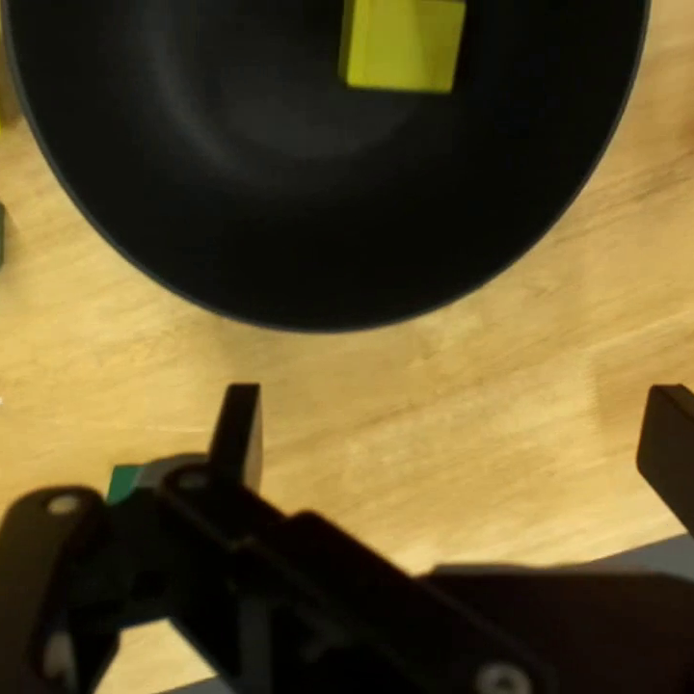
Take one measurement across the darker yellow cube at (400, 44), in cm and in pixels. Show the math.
Real size ≈ 3.7 cm
Opposite edges: (341, 41), (458, 47)
Apparent size = √((458 − 341)² + (47 − 41)²) = 117 px
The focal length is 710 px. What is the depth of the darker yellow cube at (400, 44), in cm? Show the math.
Depth = focal length × real size / apparent size = 710 × 3.7 / 117 = 22.5 cm
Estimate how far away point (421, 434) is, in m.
0.340
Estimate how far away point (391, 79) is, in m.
0.229
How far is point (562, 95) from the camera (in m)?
0.220
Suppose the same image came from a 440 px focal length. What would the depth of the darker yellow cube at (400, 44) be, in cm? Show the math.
Depth = focal length × real size / apparent size = 440 × 3.7 / 117 = 13.9 cm
